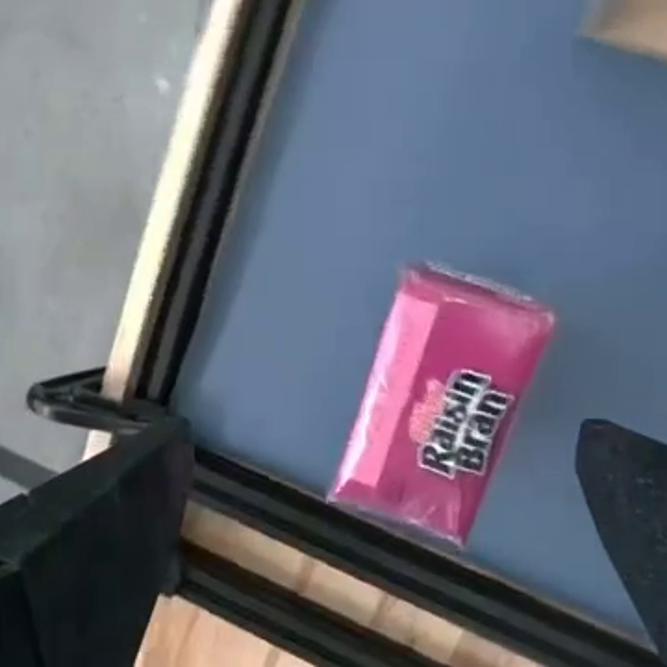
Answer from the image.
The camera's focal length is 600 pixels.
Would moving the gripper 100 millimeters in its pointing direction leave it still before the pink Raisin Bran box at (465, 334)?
No
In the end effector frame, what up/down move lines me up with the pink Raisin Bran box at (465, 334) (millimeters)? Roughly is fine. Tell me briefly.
Estimate: 3 millimeters up.
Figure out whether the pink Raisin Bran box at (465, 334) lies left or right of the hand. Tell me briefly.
Confirmed: right.
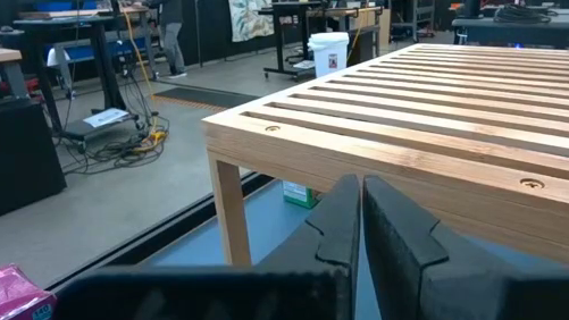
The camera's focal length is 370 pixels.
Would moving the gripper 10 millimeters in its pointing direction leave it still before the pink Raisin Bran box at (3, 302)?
Yes
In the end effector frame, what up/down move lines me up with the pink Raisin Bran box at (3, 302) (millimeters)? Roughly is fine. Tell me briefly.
Estimate: 72 millimeters down.
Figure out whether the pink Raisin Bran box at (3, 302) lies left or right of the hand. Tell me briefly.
Confirmed: left.
